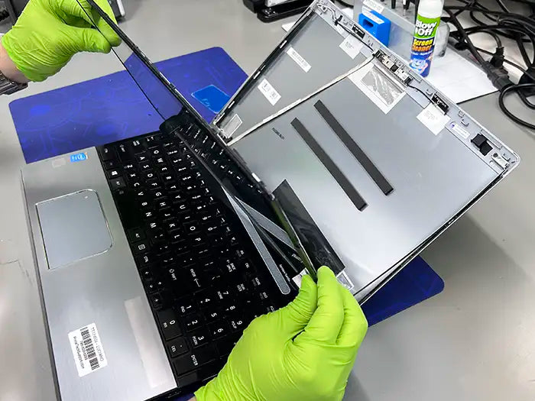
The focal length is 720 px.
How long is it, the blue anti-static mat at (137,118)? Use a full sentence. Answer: A ruler laid along the blue anti-static mat at (137,118) would read about 0.628 m.
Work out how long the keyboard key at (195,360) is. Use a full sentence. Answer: The actual length of the keyboard key at (195,360) is close to 0.043 m.
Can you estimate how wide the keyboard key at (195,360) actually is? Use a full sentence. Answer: In reality, the keyboard key at (195,360) is 0.013 m wide.
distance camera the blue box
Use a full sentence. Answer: From where the picture was taken, the blue box is about 1.017 m away.
